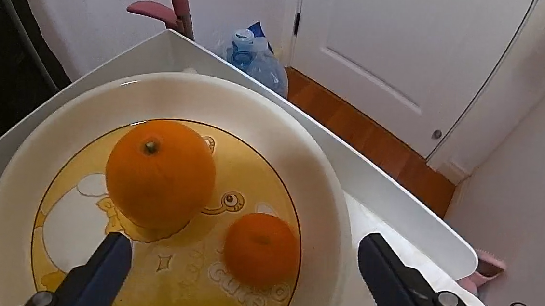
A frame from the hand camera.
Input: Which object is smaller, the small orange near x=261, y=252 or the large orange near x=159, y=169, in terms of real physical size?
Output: the small orange
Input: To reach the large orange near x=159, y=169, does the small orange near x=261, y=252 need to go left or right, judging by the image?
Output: left
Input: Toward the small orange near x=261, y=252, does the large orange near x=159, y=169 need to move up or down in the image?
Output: down
